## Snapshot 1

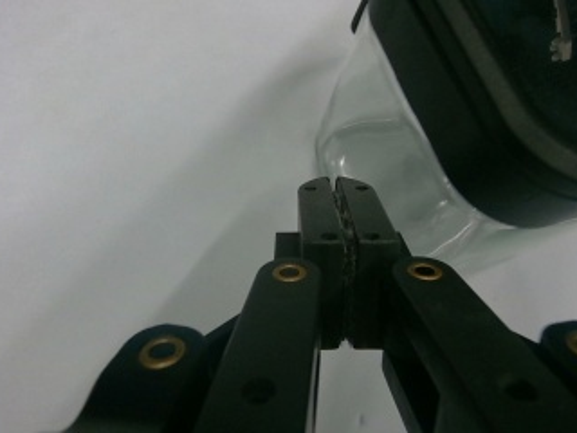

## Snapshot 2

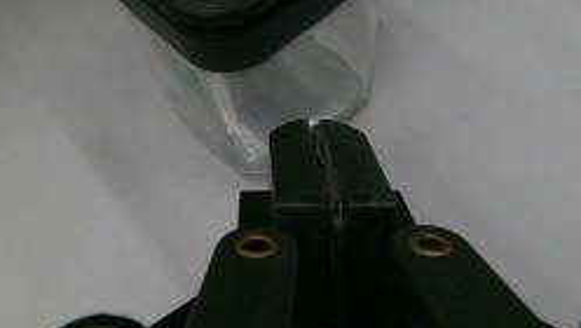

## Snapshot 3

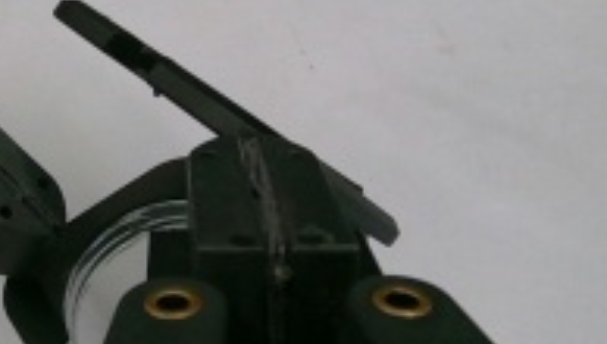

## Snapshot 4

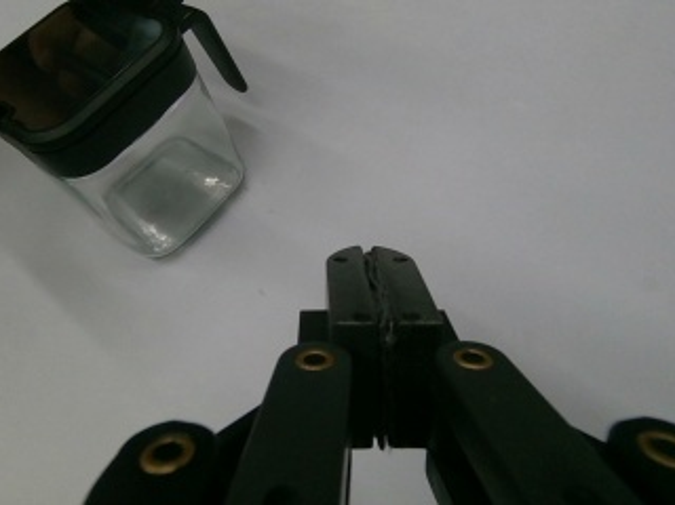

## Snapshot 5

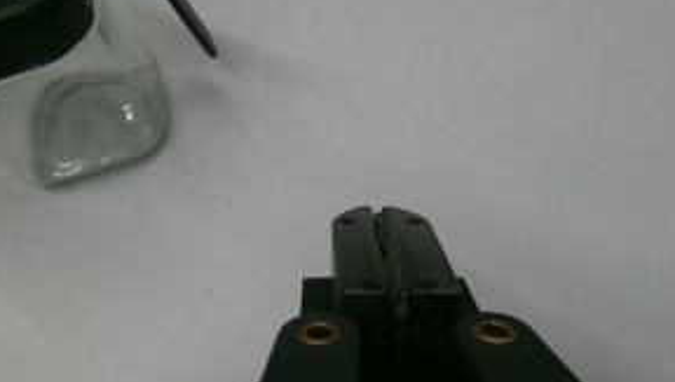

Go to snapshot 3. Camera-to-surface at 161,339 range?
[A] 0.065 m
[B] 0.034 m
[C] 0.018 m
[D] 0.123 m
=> A
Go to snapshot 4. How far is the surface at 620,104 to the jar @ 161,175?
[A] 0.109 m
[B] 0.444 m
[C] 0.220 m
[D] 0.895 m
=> C
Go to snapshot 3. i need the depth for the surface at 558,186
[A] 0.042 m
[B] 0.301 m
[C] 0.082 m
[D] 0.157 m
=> B
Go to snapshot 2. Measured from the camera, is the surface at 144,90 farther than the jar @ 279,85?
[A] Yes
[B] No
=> A
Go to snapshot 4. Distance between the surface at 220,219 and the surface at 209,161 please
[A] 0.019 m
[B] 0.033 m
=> B
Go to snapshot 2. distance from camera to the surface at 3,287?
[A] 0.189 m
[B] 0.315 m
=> A
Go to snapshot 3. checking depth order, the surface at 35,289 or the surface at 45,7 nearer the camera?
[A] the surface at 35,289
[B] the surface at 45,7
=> A
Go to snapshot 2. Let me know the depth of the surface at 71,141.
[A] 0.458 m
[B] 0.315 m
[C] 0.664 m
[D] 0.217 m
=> D
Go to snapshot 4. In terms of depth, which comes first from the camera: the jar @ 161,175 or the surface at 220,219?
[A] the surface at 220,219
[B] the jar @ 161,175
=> B
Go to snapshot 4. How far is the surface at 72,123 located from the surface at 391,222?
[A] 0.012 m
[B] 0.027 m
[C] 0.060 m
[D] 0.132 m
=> D
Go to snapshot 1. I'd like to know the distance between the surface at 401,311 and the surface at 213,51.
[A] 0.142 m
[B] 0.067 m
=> A
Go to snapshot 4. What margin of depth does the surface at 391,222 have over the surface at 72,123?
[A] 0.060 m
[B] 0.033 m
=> A
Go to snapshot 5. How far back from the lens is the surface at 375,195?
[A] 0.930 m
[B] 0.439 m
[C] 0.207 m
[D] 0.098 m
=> C
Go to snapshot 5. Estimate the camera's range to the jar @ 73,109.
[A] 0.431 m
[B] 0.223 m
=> B
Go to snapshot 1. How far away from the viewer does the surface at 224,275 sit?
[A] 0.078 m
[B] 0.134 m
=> B
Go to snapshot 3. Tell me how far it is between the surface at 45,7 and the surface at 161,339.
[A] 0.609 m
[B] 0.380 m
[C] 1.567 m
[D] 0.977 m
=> B
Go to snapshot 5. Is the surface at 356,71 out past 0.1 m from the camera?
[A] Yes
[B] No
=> A
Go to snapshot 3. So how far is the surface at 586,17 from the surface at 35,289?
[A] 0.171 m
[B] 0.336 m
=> B
